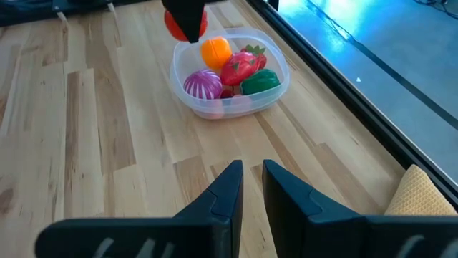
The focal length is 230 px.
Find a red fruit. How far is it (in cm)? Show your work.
Position in the image: (240, 67)
Opposite edges: (221, 81), (253, 55)
Size in the image = √((253 - 221)² + (81 - 55)²) = 41 px
Actual size ≈ 6.3 cm
Distance = focal length × actual size / size in the image = 230 × 6.3 / 41 = 35.3 cm
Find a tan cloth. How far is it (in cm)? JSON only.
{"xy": [418, 200], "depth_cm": 24.8}
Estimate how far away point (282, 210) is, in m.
0.076
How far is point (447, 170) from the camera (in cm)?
130.6
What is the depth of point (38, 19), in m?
0.513
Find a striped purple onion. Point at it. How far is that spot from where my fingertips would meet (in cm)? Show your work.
Where the fingertips would meet: pixel (257, 170), depth ≈ 10.9 cm
Striped purple onion: pixel (202, 82), depth ≈ 34.3 cm
Ahead = object depth - fingertip depth = 34.3 - 10.9 = 23.4 cm
Right of the fingertips ≈ -5.7 cm
Down from the fingertips ≈ -8.9 cm
Distance = √(ahead² + right² + down²) = √(23.4² + (-5.7)² + (-8.9)²) = 25.7 cm
